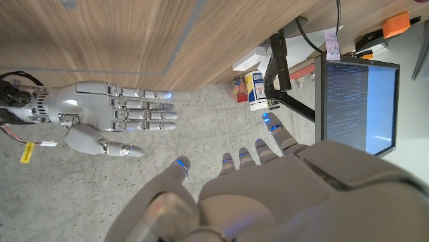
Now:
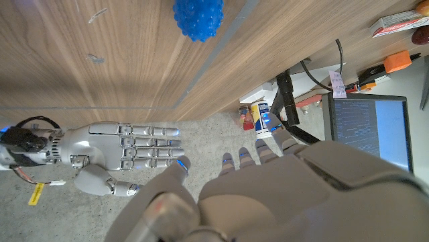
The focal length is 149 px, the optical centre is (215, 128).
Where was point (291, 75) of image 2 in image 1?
[287, 39]
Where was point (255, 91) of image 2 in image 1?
[248, 56]
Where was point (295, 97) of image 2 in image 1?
[290, 67]
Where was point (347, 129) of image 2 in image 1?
[337, 93]
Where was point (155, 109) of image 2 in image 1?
[143, 75]
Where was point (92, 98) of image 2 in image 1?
[71, 57]
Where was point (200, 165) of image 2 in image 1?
[193, 136]
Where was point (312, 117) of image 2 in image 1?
[307, 92]
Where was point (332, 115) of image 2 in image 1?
[324, 78]
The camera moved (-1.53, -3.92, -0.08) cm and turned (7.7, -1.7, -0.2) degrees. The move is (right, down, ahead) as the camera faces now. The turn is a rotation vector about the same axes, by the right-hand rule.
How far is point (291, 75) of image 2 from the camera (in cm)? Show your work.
Match in image 1: (287, 39)
Lens distortion: small, but non-square pixels can throw off triangulation
Depth ≈ 62.2 cm
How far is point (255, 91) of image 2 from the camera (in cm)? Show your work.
Match in image 1: (248, 56)
Lens distortion: small, but non-square pixels can throw off triangulation
Depth ≈ 61.8 cm
